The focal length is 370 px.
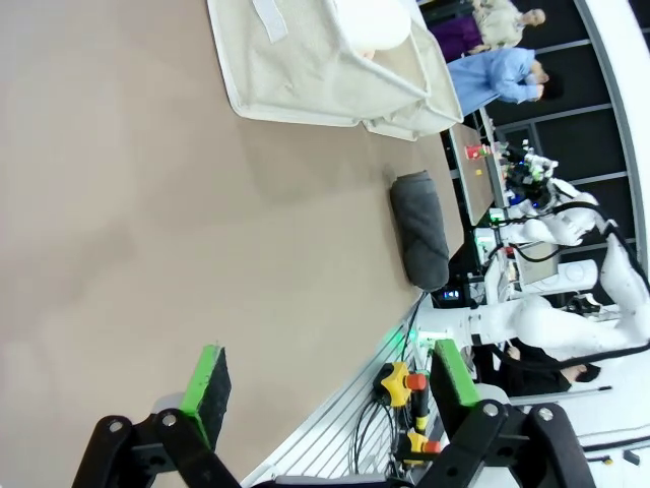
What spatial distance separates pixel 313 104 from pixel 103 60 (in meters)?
0.22

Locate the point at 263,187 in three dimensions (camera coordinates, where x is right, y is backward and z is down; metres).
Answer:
(-0.062, -0.366, -0.063)

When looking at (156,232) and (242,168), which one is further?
(242,168)

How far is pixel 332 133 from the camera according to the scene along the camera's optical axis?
19.85 inches

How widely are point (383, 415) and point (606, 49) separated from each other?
14.419 ft

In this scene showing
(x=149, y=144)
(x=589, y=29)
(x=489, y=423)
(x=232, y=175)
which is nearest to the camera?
(x=489, y=423)

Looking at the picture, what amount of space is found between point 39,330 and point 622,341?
3.583 ft

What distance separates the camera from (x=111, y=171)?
228 mm

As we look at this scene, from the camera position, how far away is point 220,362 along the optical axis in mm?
127

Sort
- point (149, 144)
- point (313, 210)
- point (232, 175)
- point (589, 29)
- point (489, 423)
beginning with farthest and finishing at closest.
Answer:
point (589, 29)
point (313, 210)
point (232, 175)
point (149, 144)
point (489, 423)

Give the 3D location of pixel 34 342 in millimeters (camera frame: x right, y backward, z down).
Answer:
(-173, -165, 55)

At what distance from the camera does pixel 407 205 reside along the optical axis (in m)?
0.61

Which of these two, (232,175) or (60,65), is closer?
(60,65)

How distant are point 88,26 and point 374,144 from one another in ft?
1.61

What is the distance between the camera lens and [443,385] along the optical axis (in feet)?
0.39

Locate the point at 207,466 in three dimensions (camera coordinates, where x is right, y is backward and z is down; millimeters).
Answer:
(-28, -75, 52)

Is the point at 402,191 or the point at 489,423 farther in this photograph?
the point at 402,191

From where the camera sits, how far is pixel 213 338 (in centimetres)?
28.5

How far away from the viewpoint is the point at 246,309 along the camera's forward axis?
0.32 metres

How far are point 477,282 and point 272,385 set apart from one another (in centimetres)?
198.2

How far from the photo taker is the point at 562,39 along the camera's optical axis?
121.67 inches

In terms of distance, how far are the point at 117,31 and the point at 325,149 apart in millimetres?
305

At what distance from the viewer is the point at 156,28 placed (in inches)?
10.58
